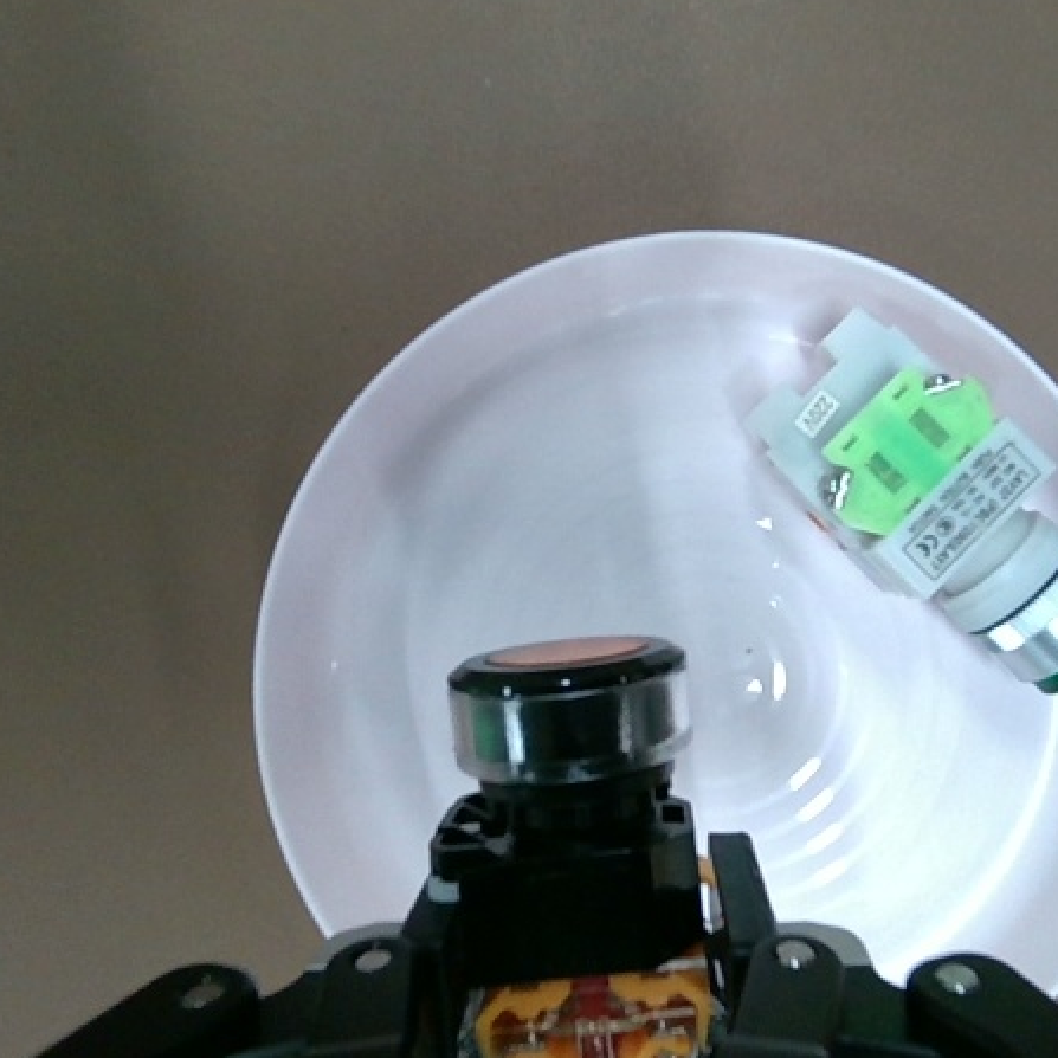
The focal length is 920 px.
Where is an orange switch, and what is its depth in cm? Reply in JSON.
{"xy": [566, 756], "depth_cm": 12.6}
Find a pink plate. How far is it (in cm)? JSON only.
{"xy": [493, 519], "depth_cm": 19.9}
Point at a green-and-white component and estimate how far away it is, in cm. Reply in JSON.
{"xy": [938, 500], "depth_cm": 17.3}
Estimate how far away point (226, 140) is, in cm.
20.3
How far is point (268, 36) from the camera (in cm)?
20.3
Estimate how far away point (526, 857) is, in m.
0.127
